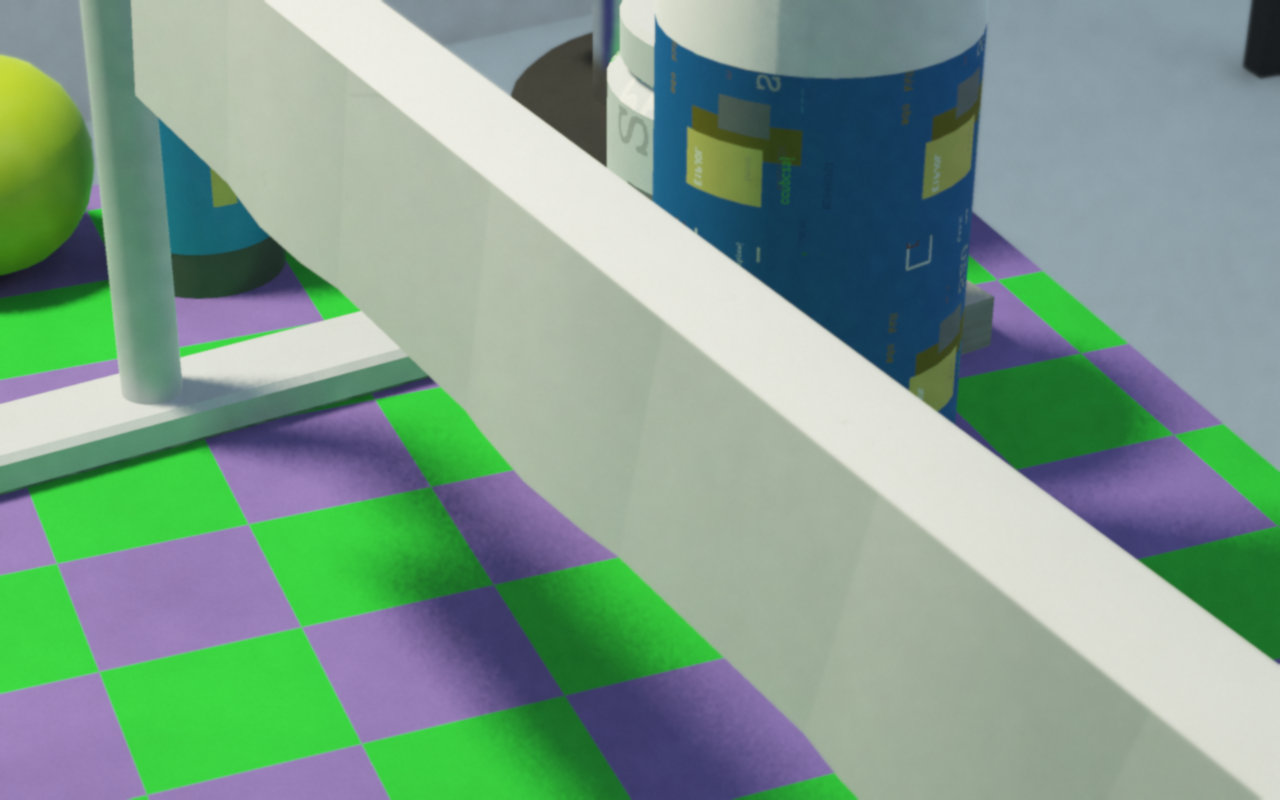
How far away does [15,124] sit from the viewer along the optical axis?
769 mm

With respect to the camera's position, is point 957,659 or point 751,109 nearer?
point 957,659

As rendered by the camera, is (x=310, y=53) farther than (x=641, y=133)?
No

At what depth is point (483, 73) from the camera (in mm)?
3345

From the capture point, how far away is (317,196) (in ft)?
1.759

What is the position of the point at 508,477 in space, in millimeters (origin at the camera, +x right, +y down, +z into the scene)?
(-36, 21, 706)

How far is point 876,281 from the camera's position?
0.592 metres

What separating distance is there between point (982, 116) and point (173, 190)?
2545mm

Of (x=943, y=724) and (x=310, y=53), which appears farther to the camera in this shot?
(x=310, y=53)

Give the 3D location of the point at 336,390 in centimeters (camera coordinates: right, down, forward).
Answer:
(-8.6, -0.3, 73.5)

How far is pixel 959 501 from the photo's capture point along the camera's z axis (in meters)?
0.373

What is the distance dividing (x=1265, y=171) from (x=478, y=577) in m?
2.587

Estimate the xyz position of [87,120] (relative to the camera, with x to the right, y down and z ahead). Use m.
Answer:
(-0.680, -0.344, 3.203)

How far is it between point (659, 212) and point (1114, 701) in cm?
15.0

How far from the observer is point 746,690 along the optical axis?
2.043 feet

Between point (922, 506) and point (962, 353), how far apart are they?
39.8cm

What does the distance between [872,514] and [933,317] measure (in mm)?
233

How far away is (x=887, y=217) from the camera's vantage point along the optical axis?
0.584 m

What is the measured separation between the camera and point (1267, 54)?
3.330 meters

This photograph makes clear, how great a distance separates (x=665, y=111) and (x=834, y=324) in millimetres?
62

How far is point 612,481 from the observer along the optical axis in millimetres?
449

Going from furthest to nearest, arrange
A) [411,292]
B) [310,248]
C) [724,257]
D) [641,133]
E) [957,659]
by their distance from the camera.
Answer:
[641,133] > [310,248] > [411,292] > [724,257] > [957,659]

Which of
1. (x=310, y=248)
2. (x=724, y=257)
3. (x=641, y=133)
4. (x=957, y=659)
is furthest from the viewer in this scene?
(x=641, y=133)
